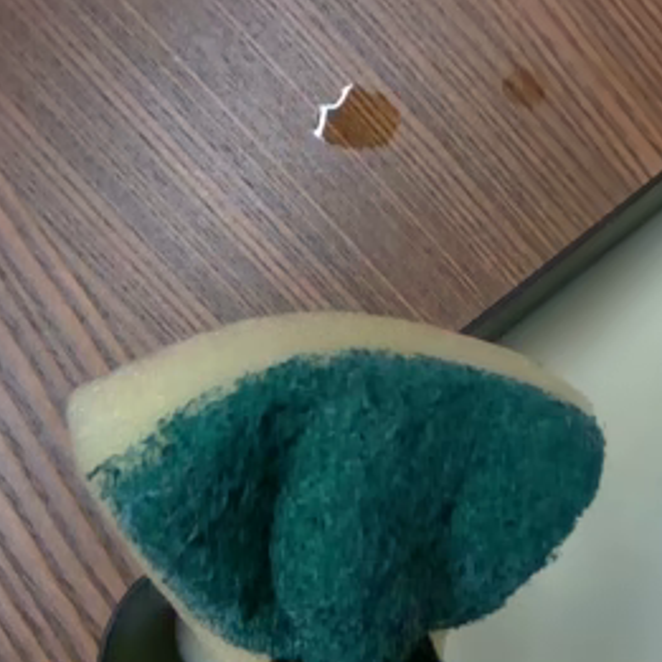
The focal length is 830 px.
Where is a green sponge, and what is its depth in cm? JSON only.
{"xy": [346, 500], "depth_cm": 7.8}
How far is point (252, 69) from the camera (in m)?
0.20
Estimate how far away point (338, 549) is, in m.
0.08
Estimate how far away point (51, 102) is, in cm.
20.4
